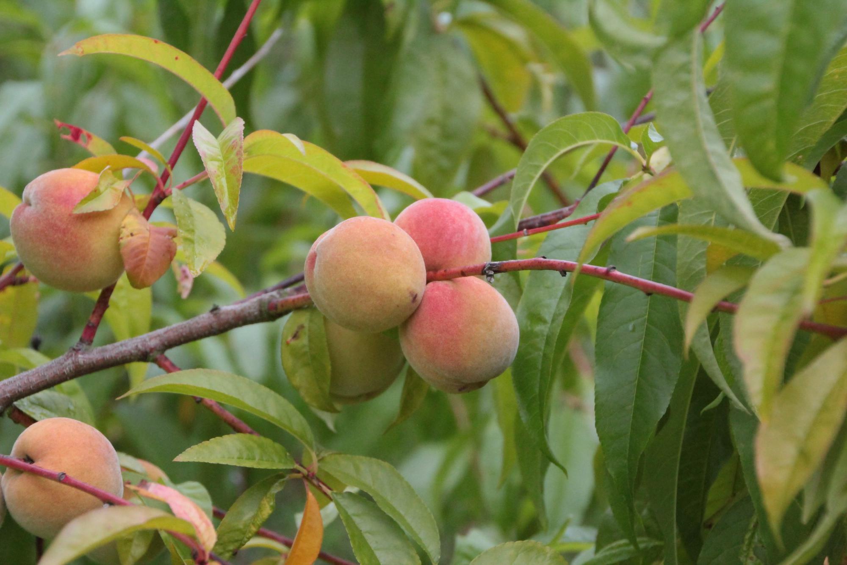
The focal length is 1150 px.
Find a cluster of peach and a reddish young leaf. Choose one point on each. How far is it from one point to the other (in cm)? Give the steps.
Cluster of peach: pixel (403, 298), depth ≈ 53.2 cm
Reddish young leaf: pixel (145, 249), depth ≈ 57.0 cm
Gap across the image ≈ 13.1 cm
Depth gap = 57.0 - 53.2 = 3.8 cm
Distance = sqrt(gap across the image^2 + depth gap^2) = sqrt(13.1^2 + 3.8^2) = 13.6 cm
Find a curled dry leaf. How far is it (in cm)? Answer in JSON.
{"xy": [181, 510], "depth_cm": 53.0}
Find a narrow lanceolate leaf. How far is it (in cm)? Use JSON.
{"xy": [635, 361], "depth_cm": 55.0}
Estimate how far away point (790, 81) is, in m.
0.409
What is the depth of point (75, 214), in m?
0.564
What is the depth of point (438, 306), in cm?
54.2
